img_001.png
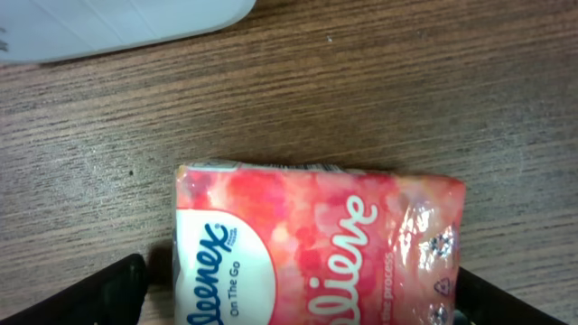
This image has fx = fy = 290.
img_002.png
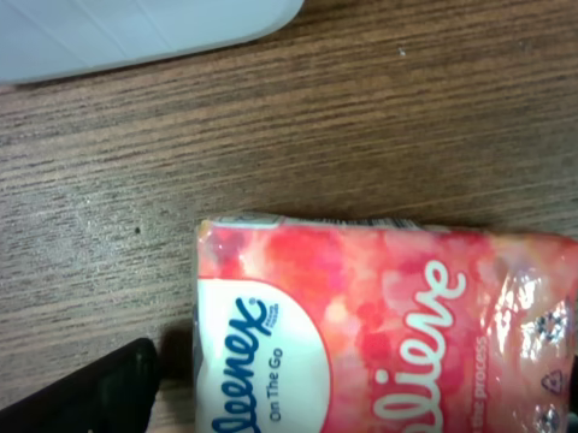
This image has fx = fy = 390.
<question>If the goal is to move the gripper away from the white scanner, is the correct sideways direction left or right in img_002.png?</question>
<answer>right</answer>
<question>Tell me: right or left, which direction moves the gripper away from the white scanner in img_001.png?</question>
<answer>right</answer>
